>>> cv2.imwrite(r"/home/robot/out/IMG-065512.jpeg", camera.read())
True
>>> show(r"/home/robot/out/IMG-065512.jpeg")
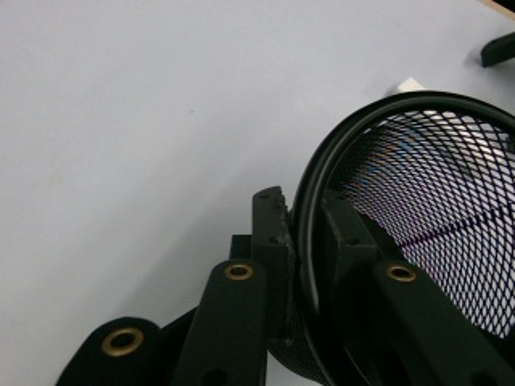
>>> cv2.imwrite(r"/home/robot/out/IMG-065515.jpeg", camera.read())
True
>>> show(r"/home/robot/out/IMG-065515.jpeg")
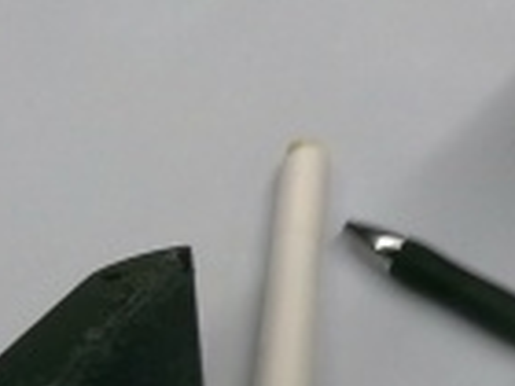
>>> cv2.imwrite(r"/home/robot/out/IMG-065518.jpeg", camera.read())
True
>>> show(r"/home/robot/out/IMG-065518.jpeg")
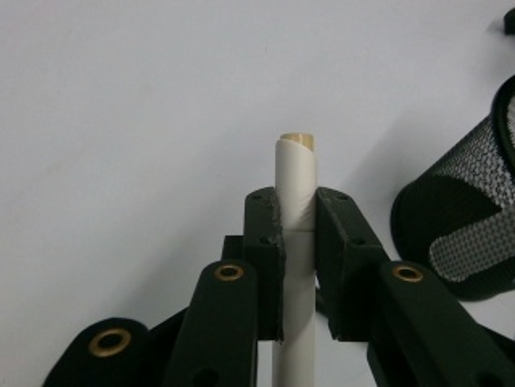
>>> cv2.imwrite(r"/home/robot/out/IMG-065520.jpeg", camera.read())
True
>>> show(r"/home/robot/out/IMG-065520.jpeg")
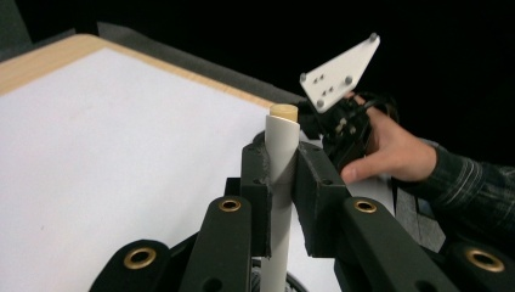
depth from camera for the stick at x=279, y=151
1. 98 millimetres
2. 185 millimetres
1. 98 millimetres
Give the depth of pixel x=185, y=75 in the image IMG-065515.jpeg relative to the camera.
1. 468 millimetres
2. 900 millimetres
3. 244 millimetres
3. 244 millimetres
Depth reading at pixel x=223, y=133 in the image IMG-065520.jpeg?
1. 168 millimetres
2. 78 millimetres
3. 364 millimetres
3. 364 millimetres
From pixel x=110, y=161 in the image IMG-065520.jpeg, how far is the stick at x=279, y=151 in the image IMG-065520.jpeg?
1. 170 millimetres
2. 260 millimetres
2. 260 millimetres
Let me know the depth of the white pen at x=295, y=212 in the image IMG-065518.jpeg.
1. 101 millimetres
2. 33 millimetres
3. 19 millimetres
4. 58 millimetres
1. 101 millimetres
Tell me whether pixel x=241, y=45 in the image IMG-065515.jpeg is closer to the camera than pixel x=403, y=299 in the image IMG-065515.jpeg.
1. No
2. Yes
1. No
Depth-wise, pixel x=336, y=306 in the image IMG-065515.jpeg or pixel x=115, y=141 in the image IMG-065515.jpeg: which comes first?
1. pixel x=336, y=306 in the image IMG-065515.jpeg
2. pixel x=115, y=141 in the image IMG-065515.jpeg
1. pixel x=336, y=306 in the image IMG-065515.jpeg
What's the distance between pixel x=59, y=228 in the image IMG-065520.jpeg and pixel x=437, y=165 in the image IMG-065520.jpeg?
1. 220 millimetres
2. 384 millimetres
2. 384 millimetres
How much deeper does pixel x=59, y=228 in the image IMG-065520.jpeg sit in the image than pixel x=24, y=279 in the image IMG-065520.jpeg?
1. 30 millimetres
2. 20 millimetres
1. 30 millimetres
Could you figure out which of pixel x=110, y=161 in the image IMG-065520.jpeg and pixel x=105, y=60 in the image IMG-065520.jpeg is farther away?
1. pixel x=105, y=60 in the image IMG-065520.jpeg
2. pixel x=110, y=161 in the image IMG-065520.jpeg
1. pixel x=105, y=60 in the image IMG-065520.jpeg
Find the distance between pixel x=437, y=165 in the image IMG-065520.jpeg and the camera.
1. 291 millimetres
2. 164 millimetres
1. 291 millimetres
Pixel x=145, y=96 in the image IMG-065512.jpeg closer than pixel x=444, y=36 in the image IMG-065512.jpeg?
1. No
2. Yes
2. Yes
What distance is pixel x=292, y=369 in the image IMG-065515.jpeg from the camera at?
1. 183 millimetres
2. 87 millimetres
1. 183 millimetres
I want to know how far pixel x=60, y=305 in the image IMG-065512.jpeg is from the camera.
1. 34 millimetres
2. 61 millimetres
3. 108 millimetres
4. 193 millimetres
4. 193 millimetres
